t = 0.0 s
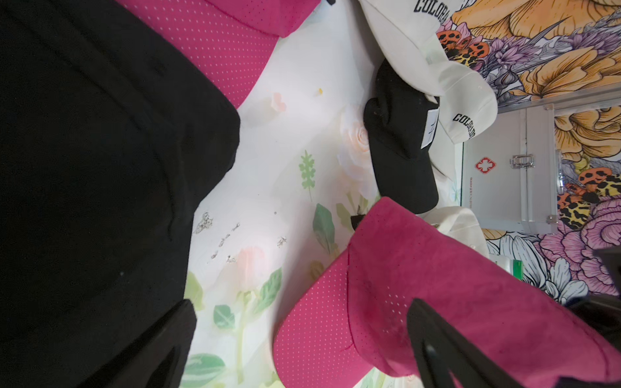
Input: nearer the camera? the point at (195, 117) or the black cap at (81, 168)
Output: Should be the black cap at (81, 168).
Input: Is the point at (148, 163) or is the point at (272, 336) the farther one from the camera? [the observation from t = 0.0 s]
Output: The more distant is the point at (272, 336).
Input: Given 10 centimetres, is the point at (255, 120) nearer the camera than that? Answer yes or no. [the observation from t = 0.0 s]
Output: No
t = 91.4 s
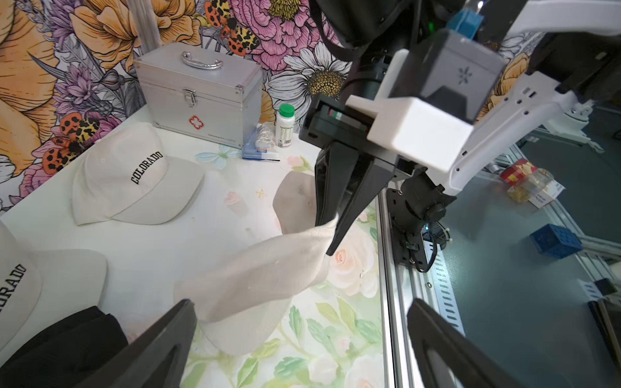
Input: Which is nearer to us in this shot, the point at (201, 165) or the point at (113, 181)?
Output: The point at (113, 181).
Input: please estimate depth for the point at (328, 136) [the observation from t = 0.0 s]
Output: Maybe 24.3 centimetres.
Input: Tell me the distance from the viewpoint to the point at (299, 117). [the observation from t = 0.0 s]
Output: 21.5 centimetres or so.
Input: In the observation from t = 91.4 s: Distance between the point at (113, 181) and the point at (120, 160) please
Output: ~4.0 centimetres
